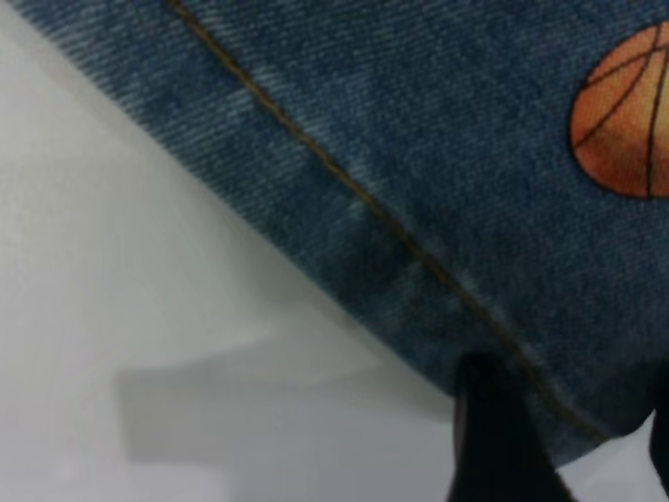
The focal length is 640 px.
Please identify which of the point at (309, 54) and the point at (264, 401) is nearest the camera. point at (309, 54)
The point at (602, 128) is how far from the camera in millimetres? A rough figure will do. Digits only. 100
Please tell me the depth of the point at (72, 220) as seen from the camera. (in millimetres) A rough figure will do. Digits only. 102
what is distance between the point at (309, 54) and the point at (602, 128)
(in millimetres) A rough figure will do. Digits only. 46
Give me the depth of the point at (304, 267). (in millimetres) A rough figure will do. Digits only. 104
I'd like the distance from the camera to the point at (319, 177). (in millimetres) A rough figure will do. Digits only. 98
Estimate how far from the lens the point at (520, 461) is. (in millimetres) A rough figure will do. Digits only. 87
